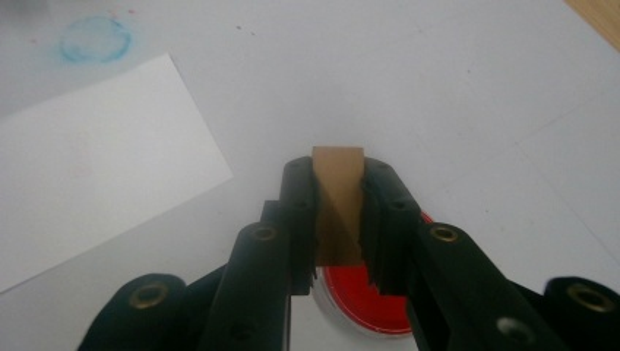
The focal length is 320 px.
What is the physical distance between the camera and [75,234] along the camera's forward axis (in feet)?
0.60

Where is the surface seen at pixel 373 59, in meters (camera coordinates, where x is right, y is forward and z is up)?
(0.051, 0.253, 0.092)

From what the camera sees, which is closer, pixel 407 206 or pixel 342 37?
pixel 407 206

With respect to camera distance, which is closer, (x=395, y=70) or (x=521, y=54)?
(x=395, y=70)

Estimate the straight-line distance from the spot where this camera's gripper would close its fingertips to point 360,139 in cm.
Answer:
12.0

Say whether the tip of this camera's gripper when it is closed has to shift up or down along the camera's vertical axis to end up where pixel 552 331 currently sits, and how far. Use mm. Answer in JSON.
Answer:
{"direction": "down", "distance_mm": 17}

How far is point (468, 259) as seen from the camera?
0.06 m

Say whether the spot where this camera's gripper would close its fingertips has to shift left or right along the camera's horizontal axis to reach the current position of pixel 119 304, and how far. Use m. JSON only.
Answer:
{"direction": "left", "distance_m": 0.043}

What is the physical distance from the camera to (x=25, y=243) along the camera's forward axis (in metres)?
0.18

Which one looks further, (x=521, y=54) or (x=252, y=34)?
(x=521, y=54)

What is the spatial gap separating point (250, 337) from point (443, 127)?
8.85 inches

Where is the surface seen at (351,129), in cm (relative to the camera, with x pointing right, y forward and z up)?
(3.0, 22.7, 3.3)

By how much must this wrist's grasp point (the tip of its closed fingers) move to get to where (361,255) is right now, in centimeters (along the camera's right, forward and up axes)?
(0.7, -1.8, -1.7)

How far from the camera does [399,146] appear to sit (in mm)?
226

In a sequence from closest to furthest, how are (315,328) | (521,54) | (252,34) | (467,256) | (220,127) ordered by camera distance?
(467,256), (315,328), (220,127), (252,34), (521,54)

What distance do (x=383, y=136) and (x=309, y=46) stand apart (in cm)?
9.5

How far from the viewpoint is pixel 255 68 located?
238 mm

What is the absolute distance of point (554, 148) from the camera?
0.24 metres

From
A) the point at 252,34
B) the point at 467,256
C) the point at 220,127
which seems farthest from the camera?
the point at 252,34

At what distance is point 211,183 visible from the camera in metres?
0.20

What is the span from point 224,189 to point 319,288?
0.09m

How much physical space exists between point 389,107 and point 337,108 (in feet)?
0.13

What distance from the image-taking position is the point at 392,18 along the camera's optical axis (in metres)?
0.27

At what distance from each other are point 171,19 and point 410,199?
0.818 ft

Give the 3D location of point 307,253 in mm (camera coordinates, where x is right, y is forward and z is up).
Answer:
(0, 78, -19)

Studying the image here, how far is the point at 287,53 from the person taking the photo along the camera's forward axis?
246 millimetres

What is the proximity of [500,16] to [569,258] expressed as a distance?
21.3 centimetres
